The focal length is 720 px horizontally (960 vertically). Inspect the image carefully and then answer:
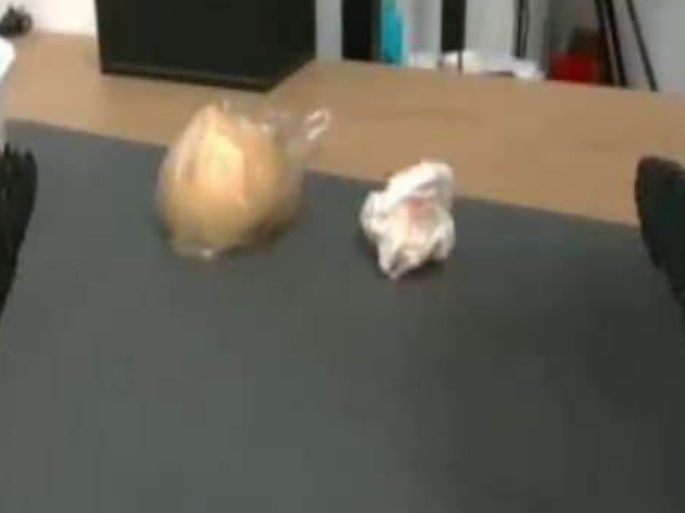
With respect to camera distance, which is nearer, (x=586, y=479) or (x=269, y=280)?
(x=586, y=479)

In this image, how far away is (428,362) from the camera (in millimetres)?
358

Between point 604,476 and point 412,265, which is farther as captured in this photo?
point 412,265

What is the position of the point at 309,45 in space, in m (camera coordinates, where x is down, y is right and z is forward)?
(-0.172, -0.036, 0.770)

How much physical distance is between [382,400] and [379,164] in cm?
23.6

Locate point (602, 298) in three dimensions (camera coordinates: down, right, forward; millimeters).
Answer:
(16, 137, 399)

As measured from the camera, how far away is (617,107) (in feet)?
2.096

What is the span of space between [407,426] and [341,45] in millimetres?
678

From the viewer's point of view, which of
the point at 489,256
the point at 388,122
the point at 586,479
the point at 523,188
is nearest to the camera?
the point at 586,479

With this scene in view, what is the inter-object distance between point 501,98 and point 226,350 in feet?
1.256

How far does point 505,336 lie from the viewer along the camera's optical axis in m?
0.373

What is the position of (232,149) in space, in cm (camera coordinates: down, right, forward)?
(-4.8, -6.6, 42.6)

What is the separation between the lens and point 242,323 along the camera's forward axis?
38.3 centimetres

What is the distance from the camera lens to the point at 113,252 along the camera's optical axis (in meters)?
0.443

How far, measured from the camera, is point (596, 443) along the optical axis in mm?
313

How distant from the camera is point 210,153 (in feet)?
1.388

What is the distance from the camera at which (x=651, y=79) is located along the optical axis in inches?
108.51

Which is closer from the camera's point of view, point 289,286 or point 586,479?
point 586,479

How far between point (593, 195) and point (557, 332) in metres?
0.151

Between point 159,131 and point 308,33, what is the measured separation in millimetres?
218

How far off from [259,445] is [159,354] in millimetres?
79

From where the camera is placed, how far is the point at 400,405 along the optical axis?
0.333 m

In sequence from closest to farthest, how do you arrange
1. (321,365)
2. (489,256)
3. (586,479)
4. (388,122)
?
(586,479)
(321,365)
(489,256)
(388,122)
